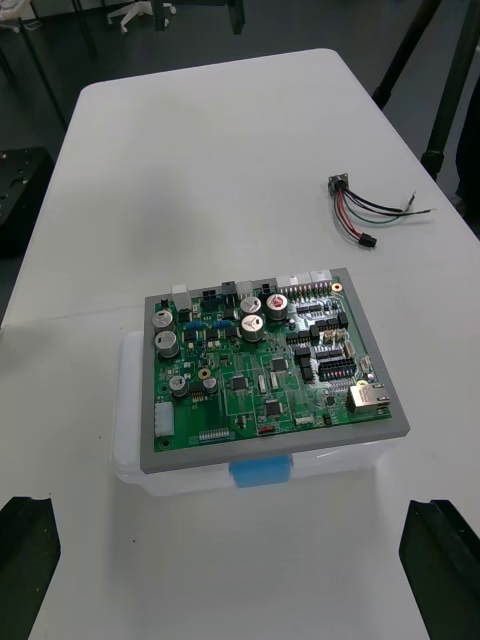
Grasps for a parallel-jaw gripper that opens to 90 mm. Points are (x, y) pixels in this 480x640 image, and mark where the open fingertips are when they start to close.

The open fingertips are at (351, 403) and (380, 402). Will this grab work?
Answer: No

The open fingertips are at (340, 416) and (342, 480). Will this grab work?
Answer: No

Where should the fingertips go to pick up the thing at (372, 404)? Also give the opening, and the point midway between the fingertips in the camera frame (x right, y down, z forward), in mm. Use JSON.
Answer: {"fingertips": [[359, 377], [373, 427]], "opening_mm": 39, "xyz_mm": [95, 58, 283]}

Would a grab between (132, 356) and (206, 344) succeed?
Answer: Yes

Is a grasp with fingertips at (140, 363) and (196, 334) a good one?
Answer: Yes

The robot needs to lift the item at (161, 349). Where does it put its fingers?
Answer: [[148, 357], [188, 338]]

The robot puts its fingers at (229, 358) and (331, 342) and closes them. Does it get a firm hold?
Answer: No

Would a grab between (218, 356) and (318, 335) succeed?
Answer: No

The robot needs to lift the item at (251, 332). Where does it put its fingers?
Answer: [[228, 323], [299, 319]]

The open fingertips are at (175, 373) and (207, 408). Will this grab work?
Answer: Yes

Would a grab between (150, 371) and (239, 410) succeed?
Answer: Yes

